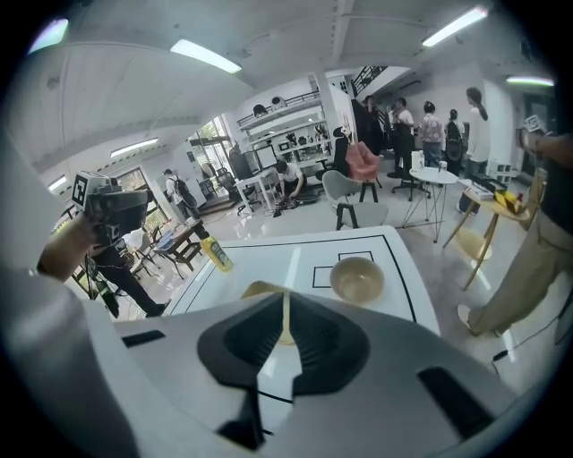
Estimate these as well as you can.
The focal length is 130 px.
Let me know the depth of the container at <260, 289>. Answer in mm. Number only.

333

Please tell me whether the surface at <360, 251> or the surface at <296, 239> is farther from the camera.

surface at <296, 239>

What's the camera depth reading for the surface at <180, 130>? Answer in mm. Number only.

2905

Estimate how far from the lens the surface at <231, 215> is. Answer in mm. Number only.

3348

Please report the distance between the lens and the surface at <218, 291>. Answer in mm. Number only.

402

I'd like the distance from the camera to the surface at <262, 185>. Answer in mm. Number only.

2405

